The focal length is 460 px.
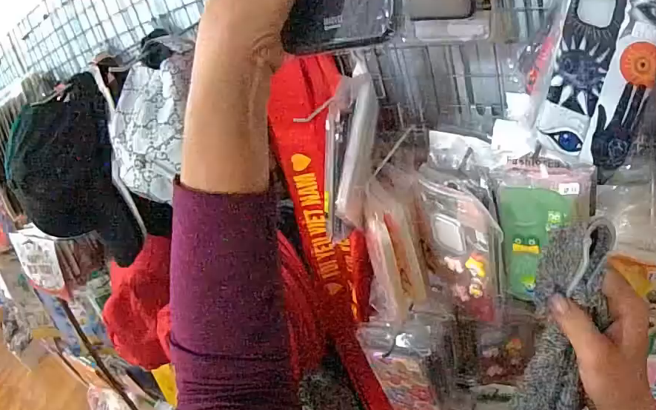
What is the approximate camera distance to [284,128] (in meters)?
0.564

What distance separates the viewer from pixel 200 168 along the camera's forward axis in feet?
0.826

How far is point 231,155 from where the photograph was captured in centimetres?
25.7

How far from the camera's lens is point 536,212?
39.6 cm

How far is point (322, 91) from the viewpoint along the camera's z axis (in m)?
0.534

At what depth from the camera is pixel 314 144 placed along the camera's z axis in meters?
0.570

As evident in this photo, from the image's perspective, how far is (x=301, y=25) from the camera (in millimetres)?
266

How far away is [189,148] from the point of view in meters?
0.252

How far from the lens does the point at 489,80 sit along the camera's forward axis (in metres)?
0.479
